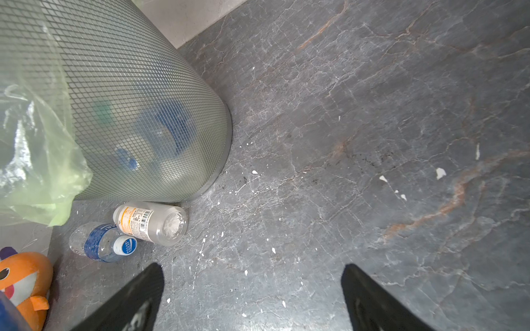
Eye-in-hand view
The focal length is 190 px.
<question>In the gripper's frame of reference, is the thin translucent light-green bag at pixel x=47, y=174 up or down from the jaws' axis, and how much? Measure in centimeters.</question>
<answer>Up by 2.7 centimeters</answer>
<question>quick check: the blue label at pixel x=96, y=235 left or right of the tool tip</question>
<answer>Left</answer>
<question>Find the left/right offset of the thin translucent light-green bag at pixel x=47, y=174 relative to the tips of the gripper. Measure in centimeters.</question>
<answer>Left by 13.5 centimeters</answer>
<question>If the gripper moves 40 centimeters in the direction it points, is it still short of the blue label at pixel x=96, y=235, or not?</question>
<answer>Nope</answer>
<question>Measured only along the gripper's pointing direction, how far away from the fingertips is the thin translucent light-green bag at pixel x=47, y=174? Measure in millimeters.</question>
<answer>47 millimeters</answer>
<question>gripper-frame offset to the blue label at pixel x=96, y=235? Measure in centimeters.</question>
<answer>Left by 28.1 centimeters / down by 17.1 centimeters / forward by 19.0 centimeters</answer>
